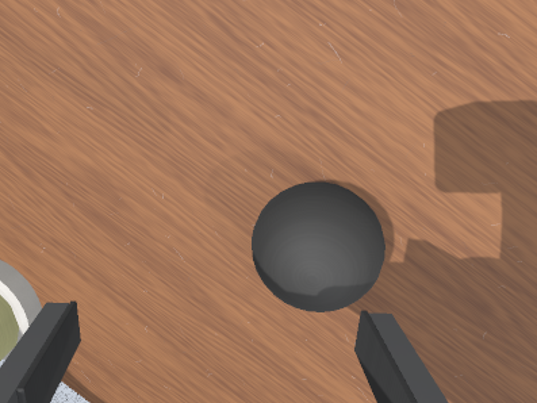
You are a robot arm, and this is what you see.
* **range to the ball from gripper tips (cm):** 8
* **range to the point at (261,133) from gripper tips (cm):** 14
